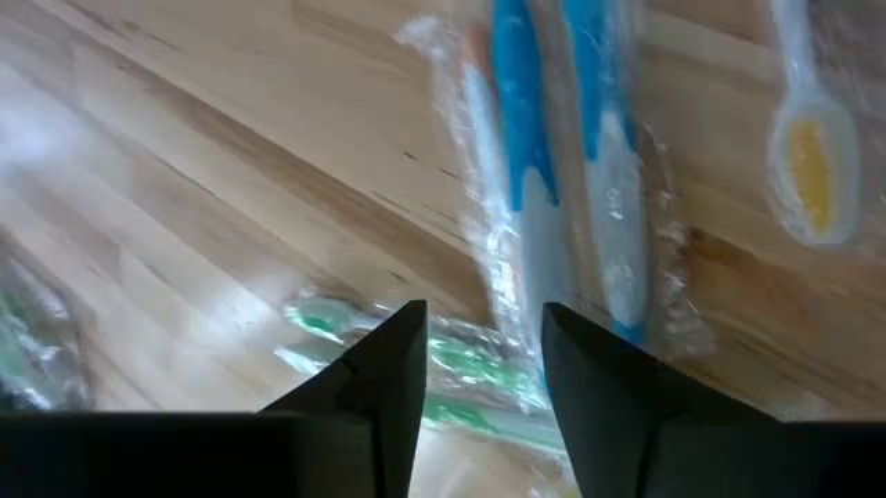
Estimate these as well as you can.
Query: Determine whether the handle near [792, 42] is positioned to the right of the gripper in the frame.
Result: Yes
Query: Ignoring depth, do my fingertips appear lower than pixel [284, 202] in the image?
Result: Yes.
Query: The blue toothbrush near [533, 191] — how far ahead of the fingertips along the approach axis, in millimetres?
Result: 35 millimetres forward.
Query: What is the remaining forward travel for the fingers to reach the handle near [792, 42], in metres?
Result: That'd be 0.009 metres.
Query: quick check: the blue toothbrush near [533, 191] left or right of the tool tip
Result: Confirmed: right.
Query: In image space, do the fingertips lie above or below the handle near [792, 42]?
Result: In the image, the fingertips are below the handle near [792, 42].
